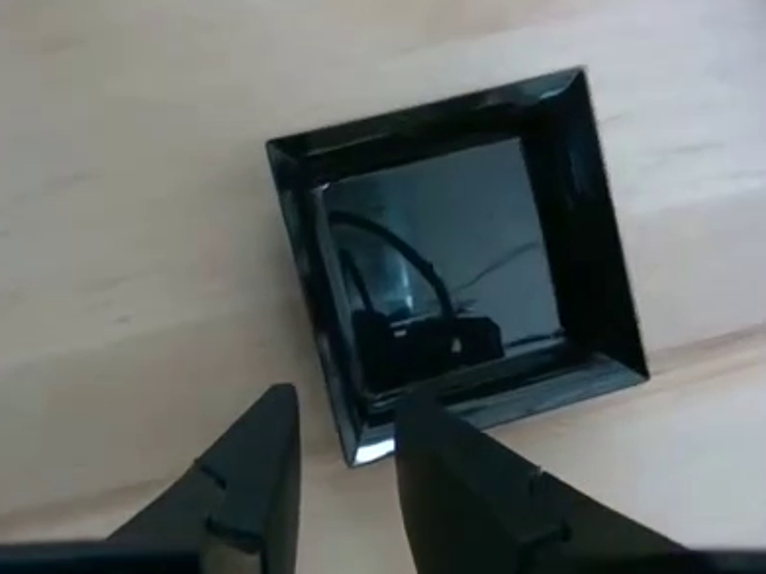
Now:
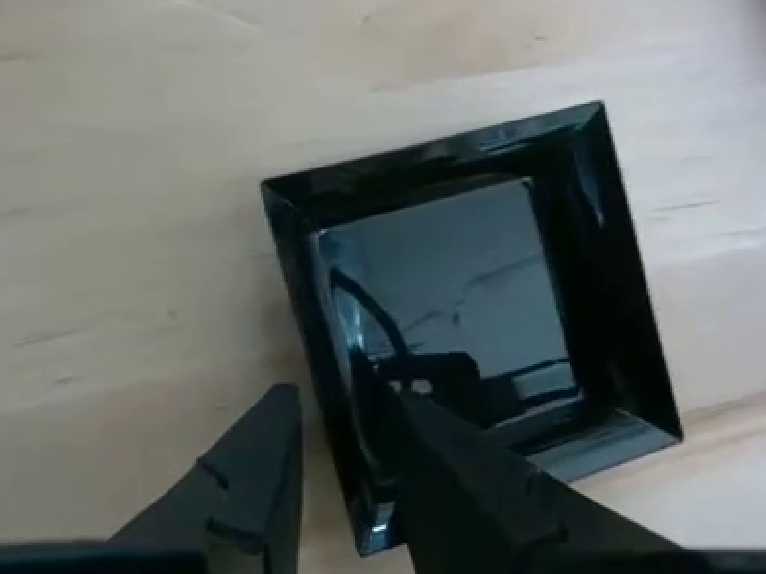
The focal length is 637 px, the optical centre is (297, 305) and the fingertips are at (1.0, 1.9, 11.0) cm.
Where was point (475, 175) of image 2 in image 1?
[469, 133]
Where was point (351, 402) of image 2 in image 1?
[349, 345]
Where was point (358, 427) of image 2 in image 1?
[354, 364]
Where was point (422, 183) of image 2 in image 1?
[421, 139]
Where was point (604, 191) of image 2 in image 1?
[584, 152]
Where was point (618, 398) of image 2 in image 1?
[594, 342]
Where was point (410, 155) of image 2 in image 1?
[406, 116]
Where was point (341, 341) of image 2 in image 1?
[340, 289]
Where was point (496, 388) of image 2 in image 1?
[481, 331]
